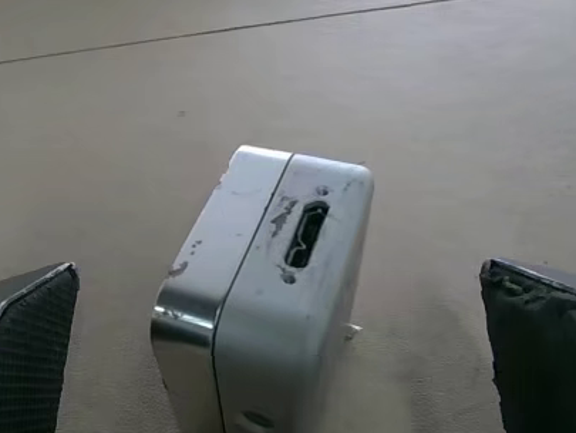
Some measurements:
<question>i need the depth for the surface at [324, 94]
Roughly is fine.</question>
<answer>0.17 m</answer>
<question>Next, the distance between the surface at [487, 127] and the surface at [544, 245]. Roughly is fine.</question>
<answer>0.04 m</answer>
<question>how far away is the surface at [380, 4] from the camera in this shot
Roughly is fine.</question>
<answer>0.21 m</answer>
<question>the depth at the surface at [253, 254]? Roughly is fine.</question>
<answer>0.09 m</answer>
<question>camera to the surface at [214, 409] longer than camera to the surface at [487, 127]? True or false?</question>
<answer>false</answer>
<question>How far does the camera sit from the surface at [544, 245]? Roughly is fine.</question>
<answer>0.13 m</answer>
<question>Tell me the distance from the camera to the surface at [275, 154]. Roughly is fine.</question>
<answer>0.10 m</answer>
